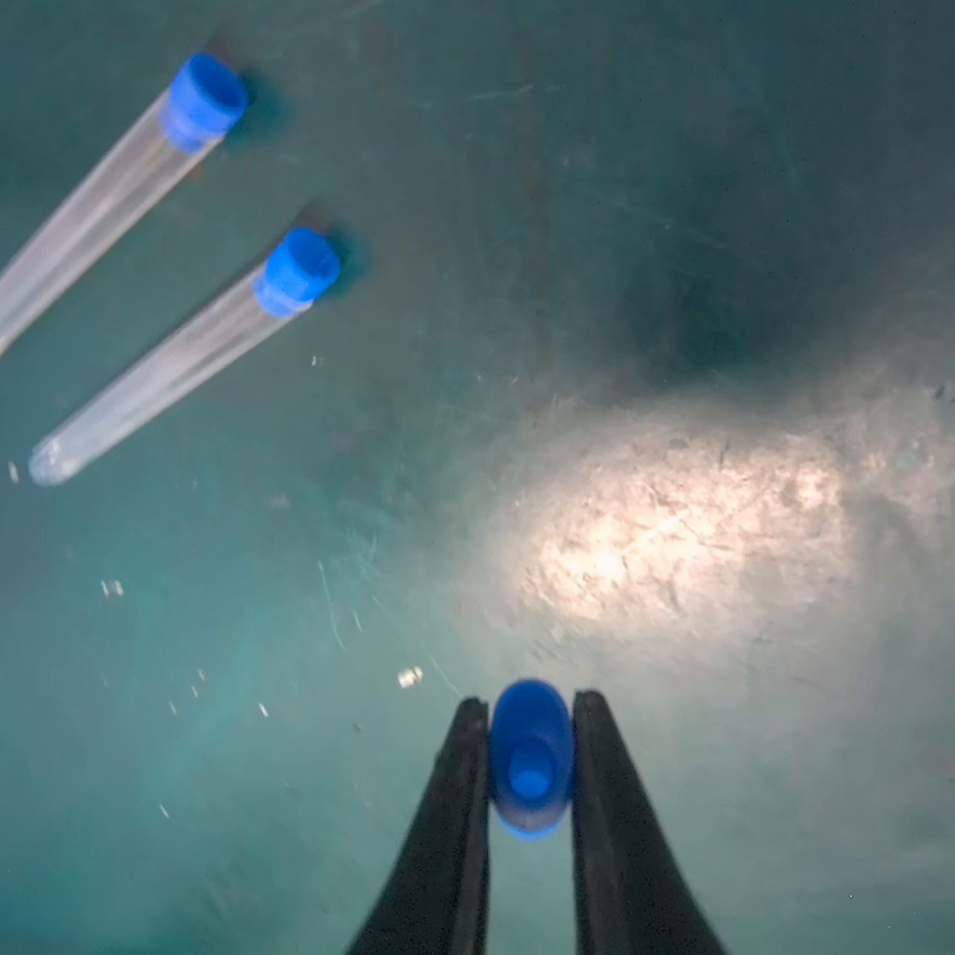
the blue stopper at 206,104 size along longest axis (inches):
1
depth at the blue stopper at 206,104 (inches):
6
